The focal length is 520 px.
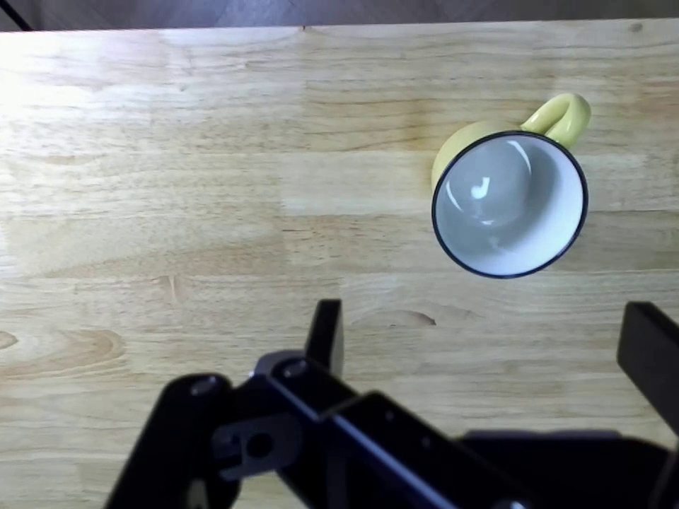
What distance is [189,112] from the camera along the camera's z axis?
39.7 cm

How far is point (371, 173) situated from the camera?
1.317 ft

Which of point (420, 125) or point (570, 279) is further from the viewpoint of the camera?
point (570, 279)

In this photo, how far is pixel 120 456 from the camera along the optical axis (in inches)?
20.99

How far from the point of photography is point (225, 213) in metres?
0.426

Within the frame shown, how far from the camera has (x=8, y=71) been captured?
39.9 centimetres

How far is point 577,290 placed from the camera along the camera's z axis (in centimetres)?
42.2

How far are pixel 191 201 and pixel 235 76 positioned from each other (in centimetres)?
10.4

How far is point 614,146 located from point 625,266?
0.102 metres

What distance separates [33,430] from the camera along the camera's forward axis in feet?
1.738

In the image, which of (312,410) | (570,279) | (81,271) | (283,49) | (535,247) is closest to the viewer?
(312,410)

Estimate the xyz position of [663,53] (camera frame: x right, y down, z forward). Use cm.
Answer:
(22.9, -14.2, 34.8)

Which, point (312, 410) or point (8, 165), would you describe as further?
point (8, 165)

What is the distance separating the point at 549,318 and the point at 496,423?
0.119 m

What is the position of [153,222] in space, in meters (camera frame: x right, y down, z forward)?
(-0.148, -0.026, 0.434)

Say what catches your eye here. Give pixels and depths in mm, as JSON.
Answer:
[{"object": "small dark knot", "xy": [421, 319], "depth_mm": 446}]

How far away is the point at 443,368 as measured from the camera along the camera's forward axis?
46.3 cm

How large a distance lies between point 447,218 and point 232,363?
0.246 m
